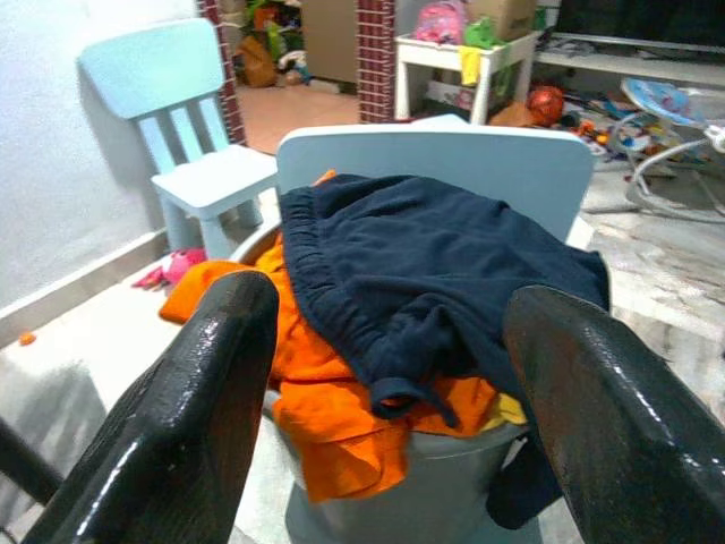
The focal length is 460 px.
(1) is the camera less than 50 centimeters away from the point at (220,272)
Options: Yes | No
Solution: Yes
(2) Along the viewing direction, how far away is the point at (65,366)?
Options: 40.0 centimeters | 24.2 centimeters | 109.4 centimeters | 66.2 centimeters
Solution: 109.4 centimeters
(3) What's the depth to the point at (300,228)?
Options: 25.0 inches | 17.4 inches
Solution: 17.4 inches
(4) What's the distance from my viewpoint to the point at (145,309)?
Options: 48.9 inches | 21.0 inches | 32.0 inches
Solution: 48.9 inches
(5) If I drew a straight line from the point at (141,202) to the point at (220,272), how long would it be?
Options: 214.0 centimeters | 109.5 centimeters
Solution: 109.5 centimeters
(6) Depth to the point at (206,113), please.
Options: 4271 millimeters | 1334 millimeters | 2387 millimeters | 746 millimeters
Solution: 1334 millimeters
